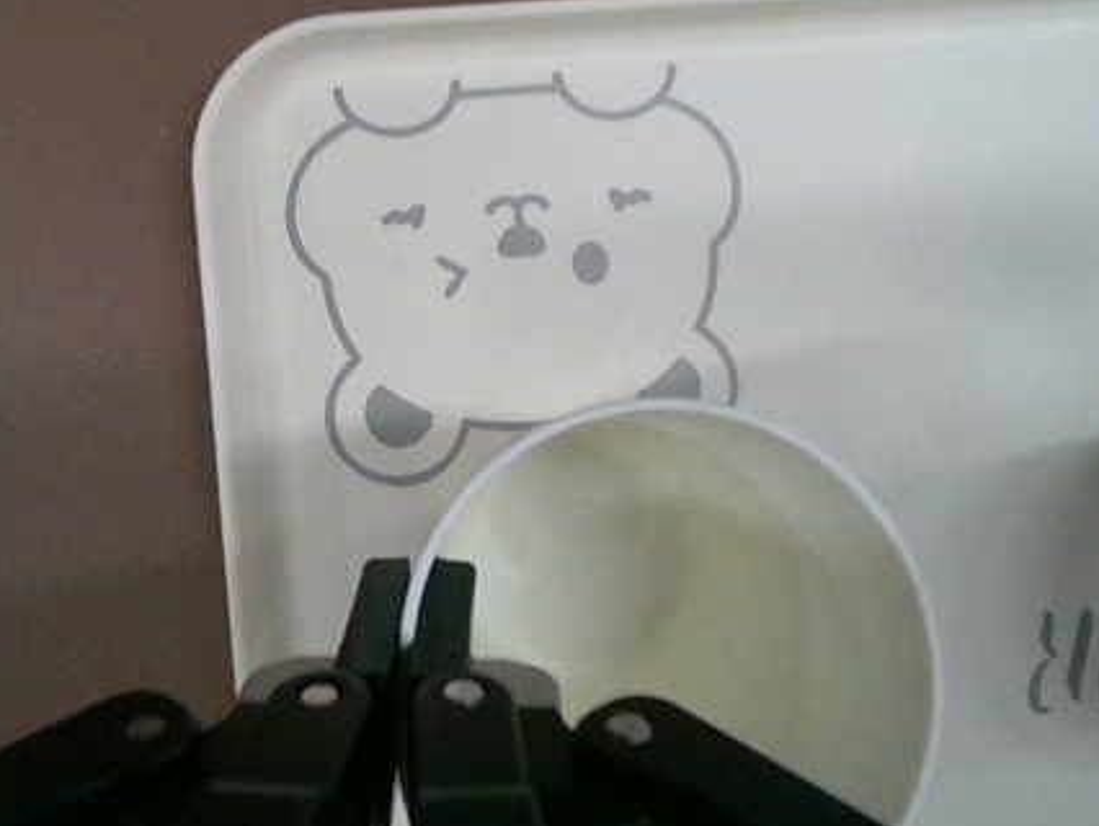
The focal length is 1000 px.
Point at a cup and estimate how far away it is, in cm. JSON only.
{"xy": [690, 605], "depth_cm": 21.5}
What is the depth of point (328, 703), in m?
0.118
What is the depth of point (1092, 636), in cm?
23.3
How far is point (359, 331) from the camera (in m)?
0.225
